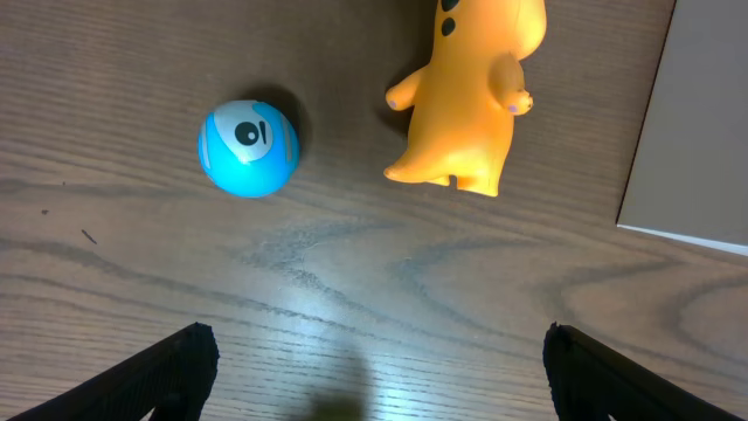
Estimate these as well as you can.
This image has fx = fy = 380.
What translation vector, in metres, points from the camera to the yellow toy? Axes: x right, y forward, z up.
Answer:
(0.049, 0.209, 0.065)
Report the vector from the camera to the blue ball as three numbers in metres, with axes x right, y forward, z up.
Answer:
(-0.070, 0.207, 0.038)
